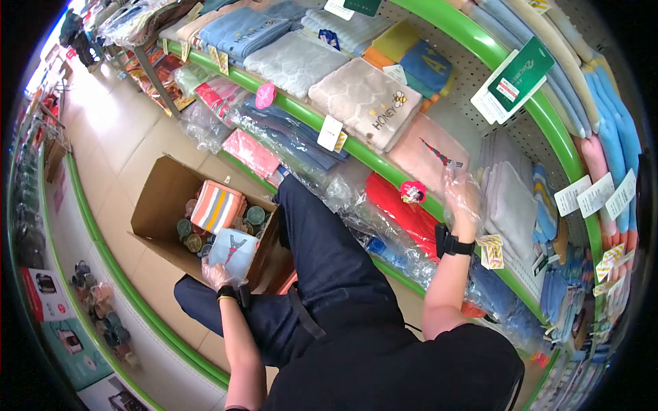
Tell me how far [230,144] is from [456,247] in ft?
2.990

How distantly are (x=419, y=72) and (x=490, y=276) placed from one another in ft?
2.490

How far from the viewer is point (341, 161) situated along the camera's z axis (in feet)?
2.077

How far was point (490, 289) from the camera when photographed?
615 millimetres

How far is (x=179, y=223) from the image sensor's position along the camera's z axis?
834 millimetres

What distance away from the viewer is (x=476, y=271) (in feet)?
1.965

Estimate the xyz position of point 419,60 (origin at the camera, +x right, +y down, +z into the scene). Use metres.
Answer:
(0.193, -0.305, 0.354)

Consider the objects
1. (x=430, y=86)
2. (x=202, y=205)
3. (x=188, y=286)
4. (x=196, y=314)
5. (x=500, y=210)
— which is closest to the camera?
(x=500, y=210)

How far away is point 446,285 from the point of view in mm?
320

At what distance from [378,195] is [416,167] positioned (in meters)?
0.260

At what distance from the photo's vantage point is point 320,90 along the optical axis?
0.354 metres

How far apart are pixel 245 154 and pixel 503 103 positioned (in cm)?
90.5

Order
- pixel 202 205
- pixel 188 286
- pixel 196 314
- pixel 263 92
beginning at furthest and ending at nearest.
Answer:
pixel 202 205
pixel 188 286
pixel 196 314
pixel 263 92

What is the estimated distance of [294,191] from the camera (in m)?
0.598

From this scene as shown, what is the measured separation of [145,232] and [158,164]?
0.309m

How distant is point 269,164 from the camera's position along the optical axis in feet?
2.789

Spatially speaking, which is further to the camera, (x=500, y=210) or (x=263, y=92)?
(x=263, y=92)

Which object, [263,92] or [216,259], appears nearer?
[263,92]

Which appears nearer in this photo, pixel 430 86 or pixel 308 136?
pixel 430 86

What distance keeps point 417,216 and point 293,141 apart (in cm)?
44.0

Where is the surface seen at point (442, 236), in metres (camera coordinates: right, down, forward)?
(0.223, 0.070, 0.377)

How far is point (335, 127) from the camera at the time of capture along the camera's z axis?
1.306ft

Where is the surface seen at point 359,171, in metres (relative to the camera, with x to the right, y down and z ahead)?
(0.093, -0.095, 0.669)
